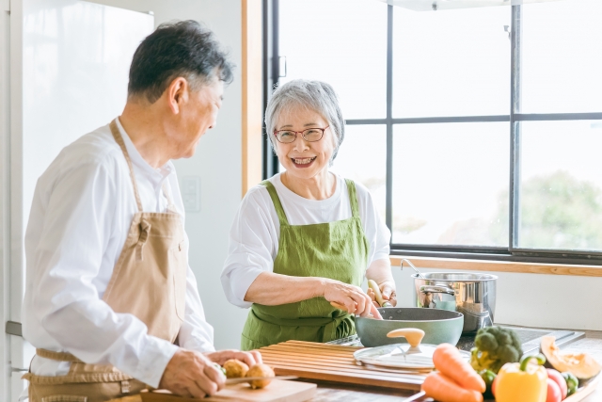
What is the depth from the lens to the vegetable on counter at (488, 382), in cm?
135.3
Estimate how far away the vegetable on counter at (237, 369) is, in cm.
139.1
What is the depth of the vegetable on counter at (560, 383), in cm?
138.9
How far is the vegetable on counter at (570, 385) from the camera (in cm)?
145.9
